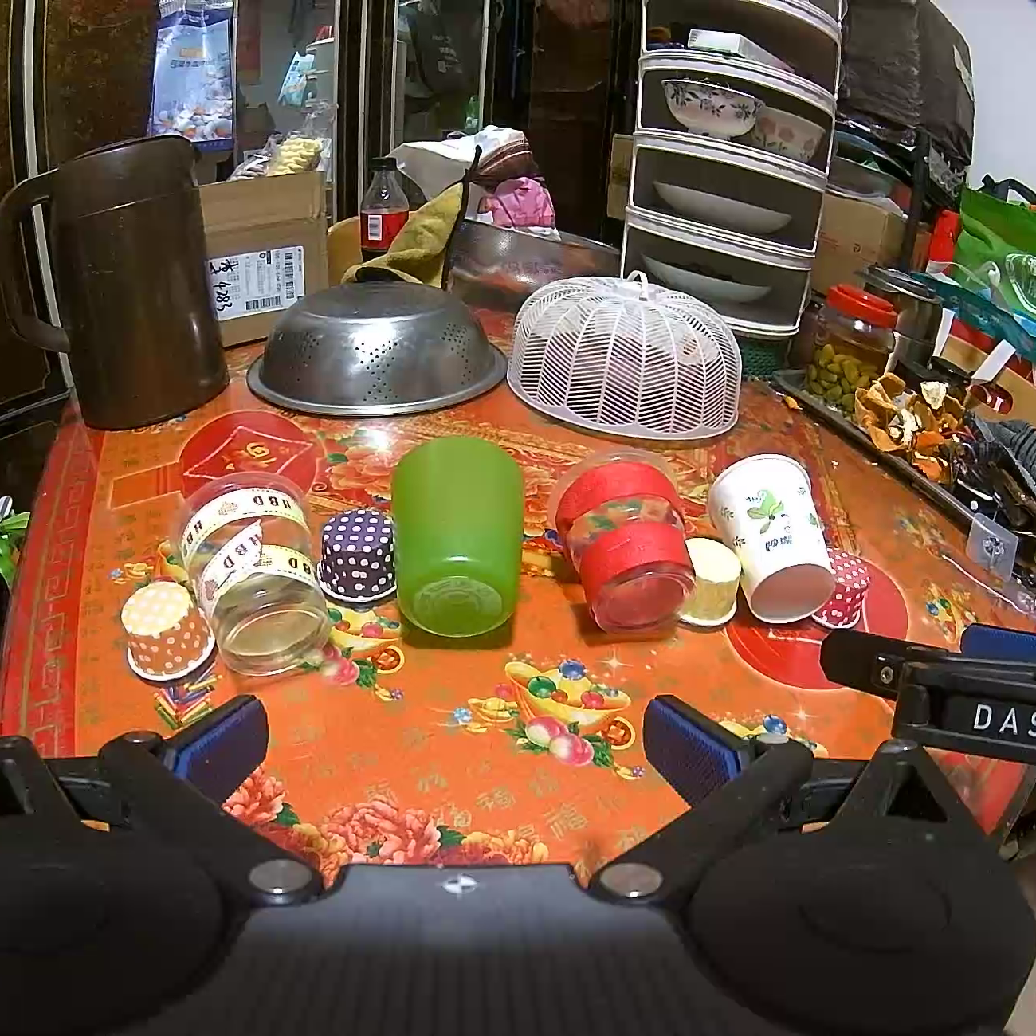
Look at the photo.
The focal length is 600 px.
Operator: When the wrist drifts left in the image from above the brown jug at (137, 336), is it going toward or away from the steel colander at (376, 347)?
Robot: away from
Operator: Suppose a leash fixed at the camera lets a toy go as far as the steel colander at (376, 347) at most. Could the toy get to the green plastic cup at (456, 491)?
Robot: yes
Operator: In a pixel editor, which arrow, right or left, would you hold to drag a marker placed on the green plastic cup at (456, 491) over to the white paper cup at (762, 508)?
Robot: right
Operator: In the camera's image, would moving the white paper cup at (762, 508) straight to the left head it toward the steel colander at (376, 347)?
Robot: yes
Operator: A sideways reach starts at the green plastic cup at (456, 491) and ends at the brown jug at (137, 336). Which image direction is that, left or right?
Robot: left
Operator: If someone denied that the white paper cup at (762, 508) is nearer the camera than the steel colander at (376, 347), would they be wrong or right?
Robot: wrong
